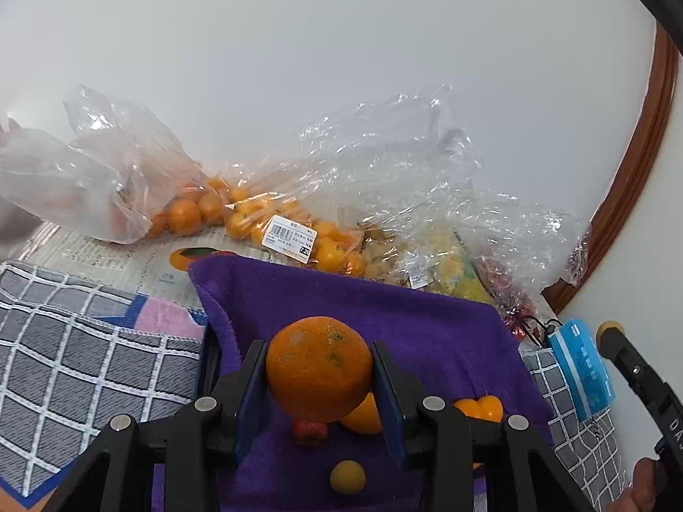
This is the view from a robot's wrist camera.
Q: Is it the purple towel located at [457, 346] or the small red fruit located at [308, 434] that's closer to the camera?
A: The small red fruit.
Q: In three-dimensional space, how far apart are the large orange located at [319, 360] and the purple towel located at [457, 346]?
A: Roughly 26.5 cm.
Q: If I'm looking through this camera, how far away is the large orange located at [319, 360]?
A: Roughly 9.6 cm.
Q: Quick one: is the large orange located at [319, 360] under 9 cm wide? Yes or no?
A: Yes.
